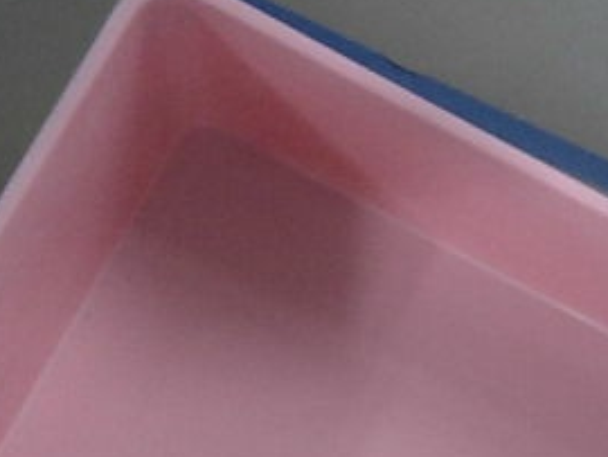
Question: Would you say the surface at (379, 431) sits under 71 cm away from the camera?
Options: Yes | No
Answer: Yes

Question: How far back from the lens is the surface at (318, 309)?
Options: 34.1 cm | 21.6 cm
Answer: 34.1 cm

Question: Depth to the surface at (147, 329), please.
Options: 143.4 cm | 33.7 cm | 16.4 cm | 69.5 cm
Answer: 33.7 cm

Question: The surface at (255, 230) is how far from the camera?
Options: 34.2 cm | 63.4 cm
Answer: 34.2 cm

